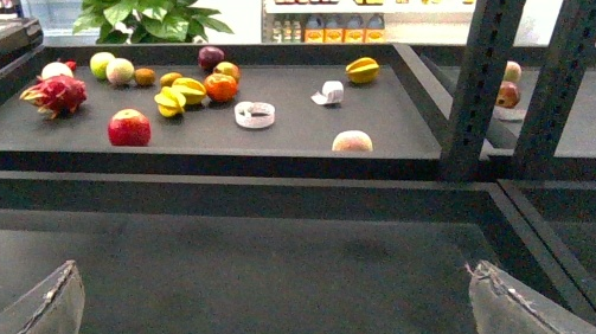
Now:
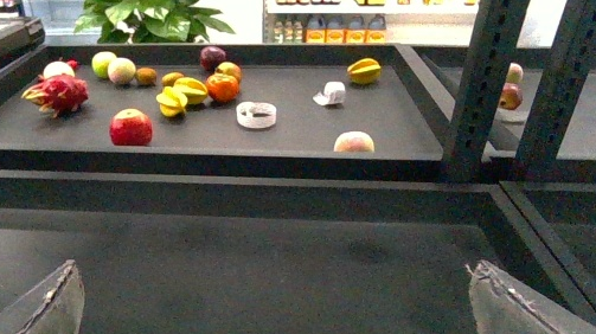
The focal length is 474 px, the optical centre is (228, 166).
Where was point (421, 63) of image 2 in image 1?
[419, 62]
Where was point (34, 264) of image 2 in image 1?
[33, 265]
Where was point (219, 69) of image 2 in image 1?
[218, 69]
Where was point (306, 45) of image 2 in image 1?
[305, 45]
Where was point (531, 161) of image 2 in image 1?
[529, 159]
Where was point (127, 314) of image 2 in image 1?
[125, 314]
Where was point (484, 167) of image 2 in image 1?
[482, 165]
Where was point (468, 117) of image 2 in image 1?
[466, 116]
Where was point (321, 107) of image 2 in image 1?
[319, 106]
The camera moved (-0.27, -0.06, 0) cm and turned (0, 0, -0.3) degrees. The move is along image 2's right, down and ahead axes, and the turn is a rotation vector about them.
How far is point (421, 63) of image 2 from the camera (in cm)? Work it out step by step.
Match in image 1: (419, 62)
Lens distortion: small
Corrected for the turn = (419, 62) rotated by (0, 0, 0.3) degrees = (420, 63)
Disparity in x = 420 - 421 = -1 px, too small to triangulate
Depth: about 131.3 cm
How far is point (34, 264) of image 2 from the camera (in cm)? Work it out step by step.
Match in image 1: (33, 265)
Lens distortion: small
Corrected for the turn = (33, 265) rotated by (0, 0, 0.3) degrees = (32, 264)
Disparity in x = 32 - 34 = -2 px, too small to triangulate
Depth: about 72.6 cm
